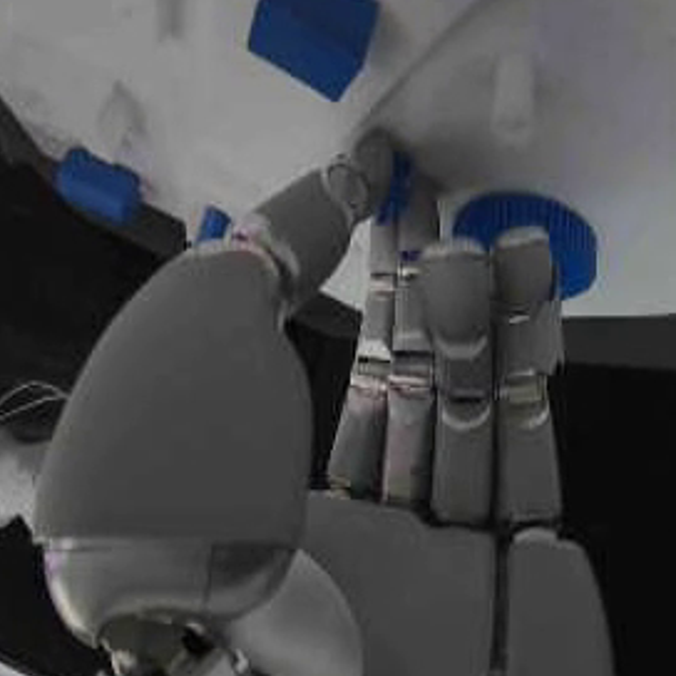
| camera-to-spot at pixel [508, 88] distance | 6.0 cm |
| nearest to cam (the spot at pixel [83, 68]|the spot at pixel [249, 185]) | The spot at pixel [83, 68] |
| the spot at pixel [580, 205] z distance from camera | 9.5 cm |
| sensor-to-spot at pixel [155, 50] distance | 8.9 cm |
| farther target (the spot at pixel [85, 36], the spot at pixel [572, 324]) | The spot at pixel [572, 324] |
